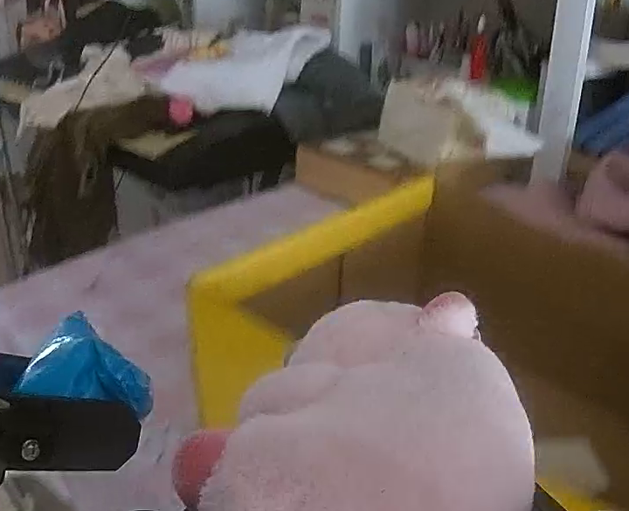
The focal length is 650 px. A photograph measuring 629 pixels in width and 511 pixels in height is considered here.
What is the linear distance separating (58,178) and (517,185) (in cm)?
62.3

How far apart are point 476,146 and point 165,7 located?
976mm

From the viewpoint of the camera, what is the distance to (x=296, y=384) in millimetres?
120

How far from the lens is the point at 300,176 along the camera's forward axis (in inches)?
28.62

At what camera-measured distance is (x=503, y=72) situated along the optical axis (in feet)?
3.012

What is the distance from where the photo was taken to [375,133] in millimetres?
761

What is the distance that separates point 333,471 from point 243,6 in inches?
52.20

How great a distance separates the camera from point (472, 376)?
12.0 centimetres

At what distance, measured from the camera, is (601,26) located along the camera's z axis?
2.444 feet

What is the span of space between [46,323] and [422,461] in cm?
44.6

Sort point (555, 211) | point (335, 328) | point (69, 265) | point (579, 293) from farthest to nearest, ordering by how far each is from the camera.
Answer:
point (555, 211), point (69, 265), point (579, 293), point (335, 328)

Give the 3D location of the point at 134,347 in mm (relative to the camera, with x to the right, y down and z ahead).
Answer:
(-131, 64, 458)

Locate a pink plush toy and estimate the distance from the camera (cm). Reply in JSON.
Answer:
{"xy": [386, 459], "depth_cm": 9.9}

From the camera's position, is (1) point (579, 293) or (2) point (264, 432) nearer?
(2) point (264, 432)

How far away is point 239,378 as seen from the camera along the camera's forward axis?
1.021ft

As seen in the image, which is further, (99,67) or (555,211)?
(99,67)

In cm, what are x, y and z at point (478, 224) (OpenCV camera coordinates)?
(11.0, -2.2, 43.3)

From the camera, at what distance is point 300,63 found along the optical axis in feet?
2.835
